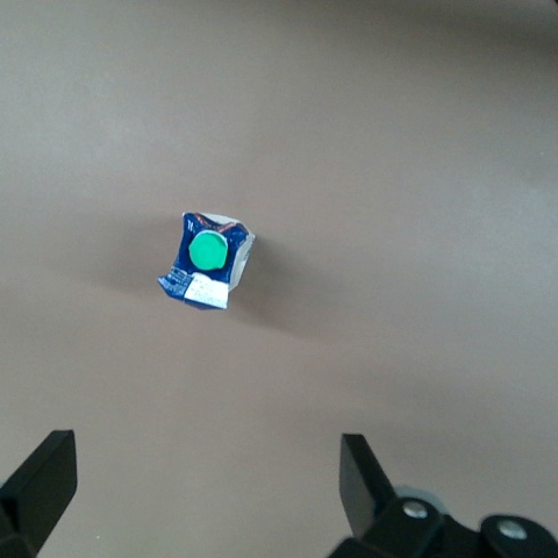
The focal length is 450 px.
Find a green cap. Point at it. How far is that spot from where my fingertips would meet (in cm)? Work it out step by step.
Where the fingertips would meet: at (212, 444), depth ≈ 16.4 cm
Green cap: at (209, 249), depth ≈ 38.4 cm
Forward = object depth - fingertip depth = 38.4 - 16.4 = 22.0 cm
Right of the fingertips ≈ -1.7 cm
Down from the fingertips ≈ -8.7 cm
Distance = sqrt(forward^2 + right^2 + down^2) = sqrt(22.0^2 + (-1.7)^2 + (-8.7)^2) = 23.7 cm
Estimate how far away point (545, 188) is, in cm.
55.1
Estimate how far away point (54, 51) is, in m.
0.561
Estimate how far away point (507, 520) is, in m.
0.098
